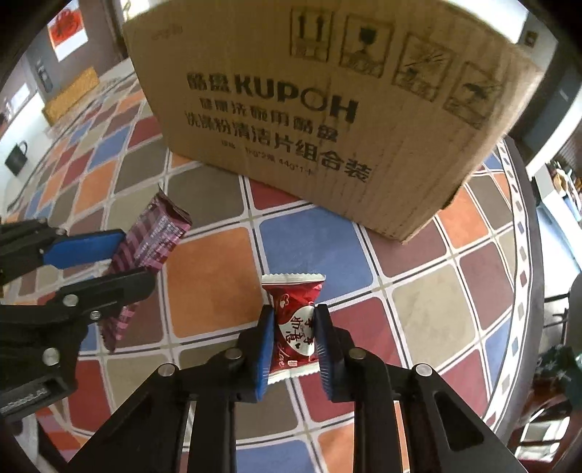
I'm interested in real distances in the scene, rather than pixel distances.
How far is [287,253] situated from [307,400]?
9.7 cm

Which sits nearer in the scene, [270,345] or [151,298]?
[270,345]

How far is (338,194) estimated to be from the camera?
0.450 ft

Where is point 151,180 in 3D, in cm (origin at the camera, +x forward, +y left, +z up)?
(17.8, 13.8, 6.8)

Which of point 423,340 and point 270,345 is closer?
point 270,345

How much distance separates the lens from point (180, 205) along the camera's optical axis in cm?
16.6

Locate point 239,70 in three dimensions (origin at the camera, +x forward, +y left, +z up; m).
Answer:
(0.080, 0.027, 0.087)

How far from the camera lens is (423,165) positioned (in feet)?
0.277

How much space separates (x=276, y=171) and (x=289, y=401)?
14.9 centimetres

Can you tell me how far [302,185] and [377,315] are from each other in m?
0.100

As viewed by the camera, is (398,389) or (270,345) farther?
(270,345)

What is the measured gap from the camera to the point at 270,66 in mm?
74

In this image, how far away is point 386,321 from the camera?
134mm

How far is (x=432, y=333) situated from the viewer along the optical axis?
0.129m

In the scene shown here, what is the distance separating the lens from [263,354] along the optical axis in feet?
0.259

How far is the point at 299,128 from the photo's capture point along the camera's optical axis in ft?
0.336

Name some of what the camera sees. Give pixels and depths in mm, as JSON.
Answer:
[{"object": "red candy packet", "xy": [294, 326], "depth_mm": 107}, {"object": "tablecloth", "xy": [207, 287], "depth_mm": 141}]

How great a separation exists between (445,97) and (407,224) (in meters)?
0.085
